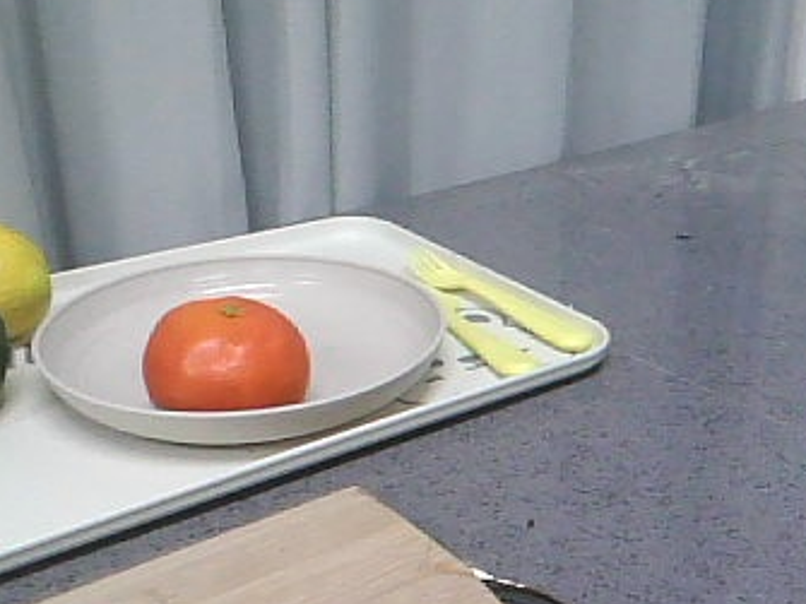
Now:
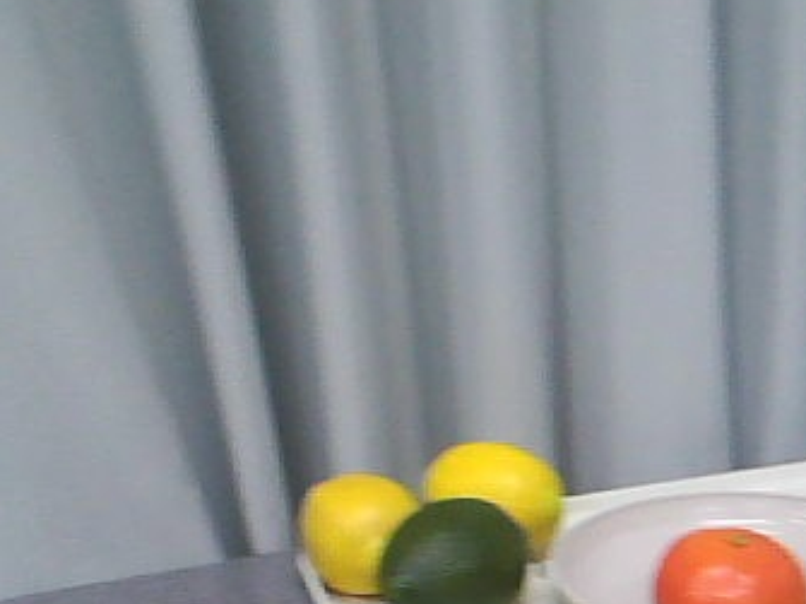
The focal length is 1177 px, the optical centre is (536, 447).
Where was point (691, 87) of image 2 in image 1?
out of view
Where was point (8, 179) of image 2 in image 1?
out of view
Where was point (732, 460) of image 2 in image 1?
[251, 221]
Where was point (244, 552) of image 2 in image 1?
out of view
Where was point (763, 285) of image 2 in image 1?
[260, 31]
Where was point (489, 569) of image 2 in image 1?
out of view
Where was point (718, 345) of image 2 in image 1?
[216, 99]
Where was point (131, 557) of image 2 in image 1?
out of view
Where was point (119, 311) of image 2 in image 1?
out of view
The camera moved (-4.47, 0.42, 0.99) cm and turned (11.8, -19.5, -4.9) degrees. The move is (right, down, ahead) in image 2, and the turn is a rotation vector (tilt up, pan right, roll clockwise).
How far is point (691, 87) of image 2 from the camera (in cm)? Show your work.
Match in image 1: out of view, so can't triangulate
Depth by eye ≈ 73.7 cm
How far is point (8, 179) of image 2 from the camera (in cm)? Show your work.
Match in image 1: out of view, so can't triangulate
Depth by eye ≈ 60.5 cm
